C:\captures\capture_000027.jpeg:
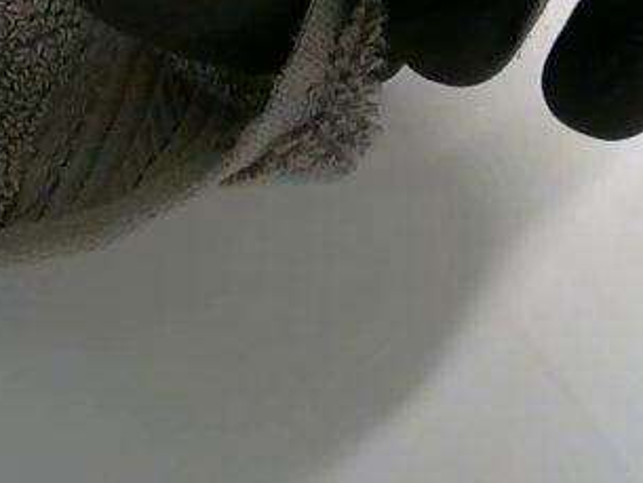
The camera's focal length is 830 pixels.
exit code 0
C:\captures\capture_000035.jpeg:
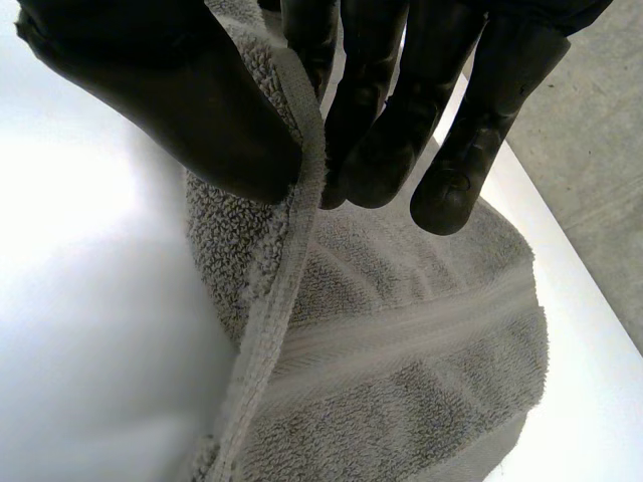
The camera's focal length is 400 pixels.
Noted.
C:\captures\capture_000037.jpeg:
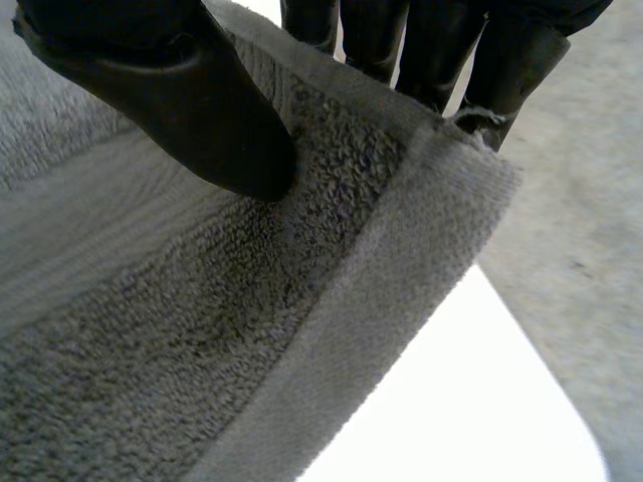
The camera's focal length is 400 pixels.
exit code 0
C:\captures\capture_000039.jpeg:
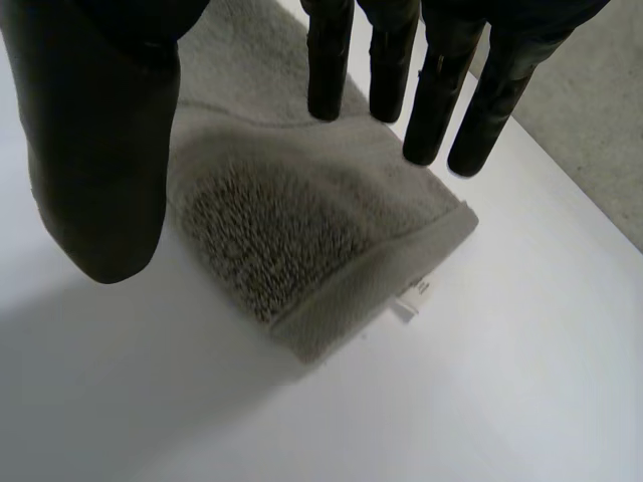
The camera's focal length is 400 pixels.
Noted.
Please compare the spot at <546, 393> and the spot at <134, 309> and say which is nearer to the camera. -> spot at <134, 309>
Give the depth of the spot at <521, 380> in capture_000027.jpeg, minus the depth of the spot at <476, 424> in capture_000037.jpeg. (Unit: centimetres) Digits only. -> -17.0
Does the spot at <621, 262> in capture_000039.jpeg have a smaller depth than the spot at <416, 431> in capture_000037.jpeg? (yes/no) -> no
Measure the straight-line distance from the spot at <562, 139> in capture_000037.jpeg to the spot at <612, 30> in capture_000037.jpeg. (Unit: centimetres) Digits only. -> 12.4
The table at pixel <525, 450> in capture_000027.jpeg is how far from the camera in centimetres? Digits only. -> 20.0
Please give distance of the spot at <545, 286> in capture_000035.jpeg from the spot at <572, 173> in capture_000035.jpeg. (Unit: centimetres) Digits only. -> 24.2
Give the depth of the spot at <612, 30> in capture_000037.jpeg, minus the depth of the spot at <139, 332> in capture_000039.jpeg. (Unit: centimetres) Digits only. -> 26.0
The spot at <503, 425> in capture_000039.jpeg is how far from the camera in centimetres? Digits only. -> 26.4
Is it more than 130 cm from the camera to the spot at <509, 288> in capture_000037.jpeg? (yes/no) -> no
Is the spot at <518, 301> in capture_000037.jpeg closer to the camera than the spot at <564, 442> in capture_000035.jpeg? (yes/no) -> no
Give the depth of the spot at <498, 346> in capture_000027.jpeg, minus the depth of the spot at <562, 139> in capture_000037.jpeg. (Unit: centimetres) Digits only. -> -28.5
